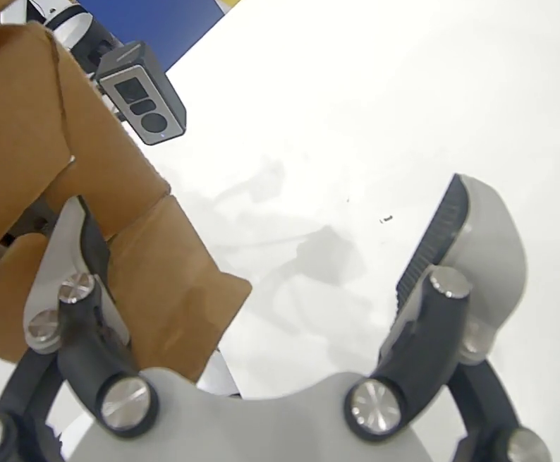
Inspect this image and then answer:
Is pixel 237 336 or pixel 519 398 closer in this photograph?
pixel 519 398

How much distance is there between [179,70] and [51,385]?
577 millimetres

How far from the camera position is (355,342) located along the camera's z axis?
0.306 meters

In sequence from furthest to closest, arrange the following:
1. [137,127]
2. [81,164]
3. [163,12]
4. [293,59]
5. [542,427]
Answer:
[163,12], [293,59], [542,427], [137,127], [81,164]

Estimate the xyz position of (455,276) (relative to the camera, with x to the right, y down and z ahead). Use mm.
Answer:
(38, 9, 78)

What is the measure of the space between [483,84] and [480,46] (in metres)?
0.051

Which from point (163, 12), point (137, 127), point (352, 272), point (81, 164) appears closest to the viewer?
point (81, 164)

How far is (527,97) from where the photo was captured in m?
0.309

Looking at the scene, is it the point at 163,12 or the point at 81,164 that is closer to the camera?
the point at 81,164

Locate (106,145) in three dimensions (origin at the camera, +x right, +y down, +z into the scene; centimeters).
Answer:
(-5.7, -2.8, 10.6)

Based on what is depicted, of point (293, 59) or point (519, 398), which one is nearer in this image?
point (519, 398)

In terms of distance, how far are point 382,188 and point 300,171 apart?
0.091 metres

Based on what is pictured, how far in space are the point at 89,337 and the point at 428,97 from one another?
375 millimetres

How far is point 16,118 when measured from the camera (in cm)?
7.7

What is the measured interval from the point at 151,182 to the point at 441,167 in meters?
0.282

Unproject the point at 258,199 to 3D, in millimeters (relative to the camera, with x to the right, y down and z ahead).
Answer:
(-19, -36, 391)

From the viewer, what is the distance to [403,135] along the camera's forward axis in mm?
346

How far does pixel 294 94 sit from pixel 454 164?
20.7cm

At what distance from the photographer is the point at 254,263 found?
0.367 m

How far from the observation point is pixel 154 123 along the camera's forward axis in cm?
22.0

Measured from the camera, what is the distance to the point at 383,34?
0.395 m

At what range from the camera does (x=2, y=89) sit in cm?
7.0

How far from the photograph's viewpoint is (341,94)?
393mm
